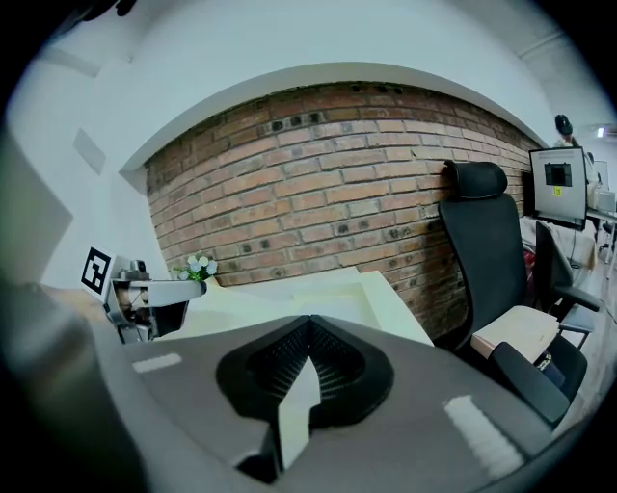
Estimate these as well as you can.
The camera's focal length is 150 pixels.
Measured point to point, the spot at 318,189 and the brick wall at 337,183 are 6.9 cm apart.
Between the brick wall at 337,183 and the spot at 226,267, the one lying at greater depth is the spot at 226,267.
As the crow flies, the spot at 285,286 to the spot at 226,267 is 27.2 cm.
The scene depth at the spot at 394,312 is 20.5 cm.
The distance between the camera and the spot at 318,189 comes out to 48.0 cm.
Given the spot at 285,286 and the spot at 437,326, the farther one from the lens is the spot at 437,326.
